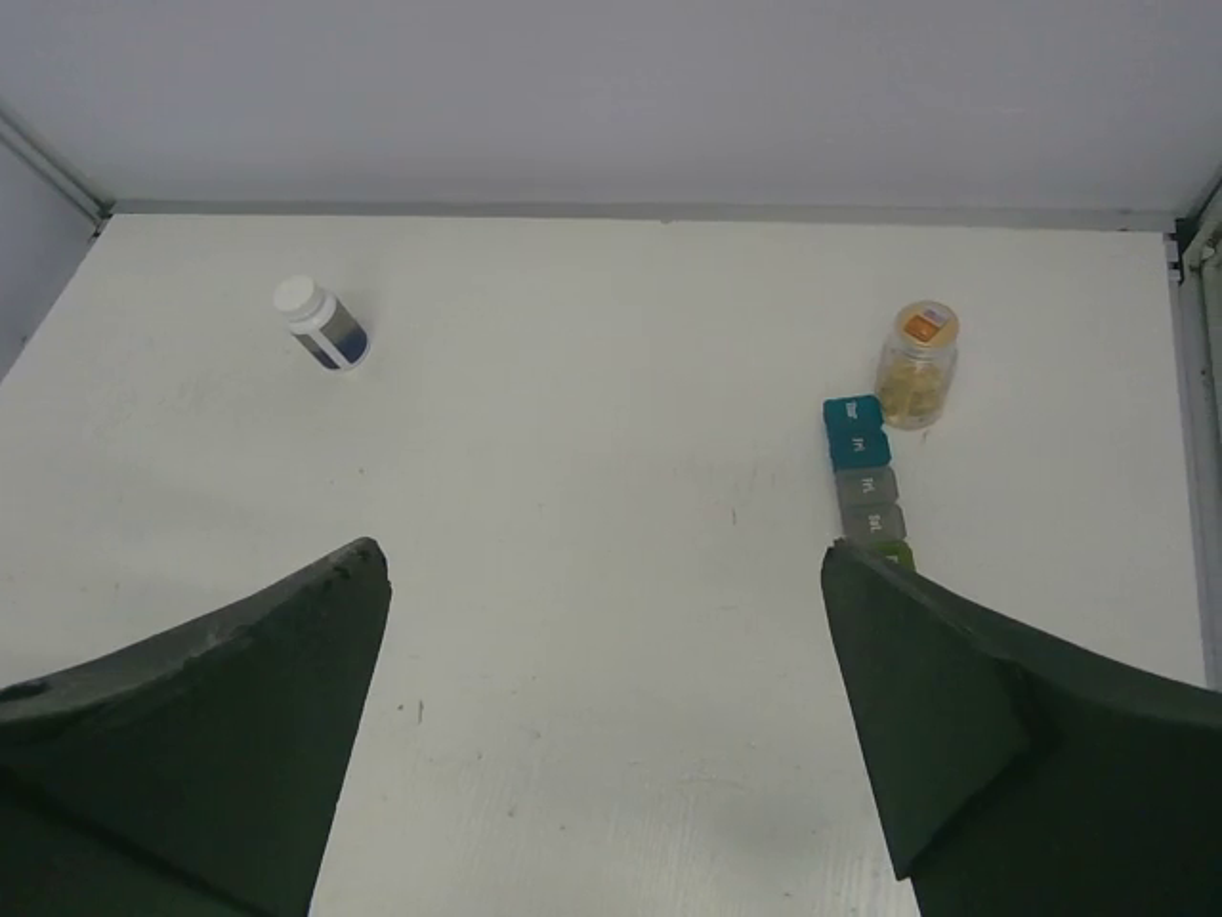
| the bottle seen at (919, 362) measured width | 4.5 cm |
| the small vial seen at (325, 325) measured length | 9.2 cm |
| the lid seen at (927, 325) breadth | 3.8 cm |
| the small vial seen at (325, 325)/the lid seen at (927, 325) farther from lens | the small vial |
